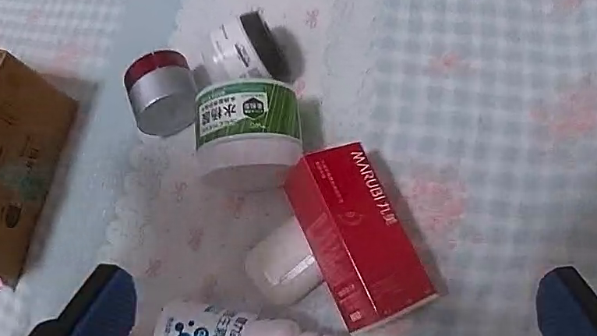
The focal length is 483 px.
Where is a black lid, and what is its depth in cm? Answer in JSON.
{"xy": [247, 49], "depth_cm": 33.1}
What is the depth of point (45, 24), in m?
0.450
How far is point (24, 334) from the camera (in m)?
0.334
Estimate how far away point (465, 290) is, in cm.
29.0
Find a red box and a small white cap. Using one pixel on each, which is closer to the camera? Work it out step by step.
Red box: pixel (359, 235), depth ≈ 27.4 cm
Small white cap: pixel (281, 266), depth ≈ 30.2 cm
Depths: 27.4 < 30.2
Answer: red box
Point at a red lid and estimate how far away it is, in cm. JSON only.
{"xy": [157, 62], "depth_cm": 34.8}
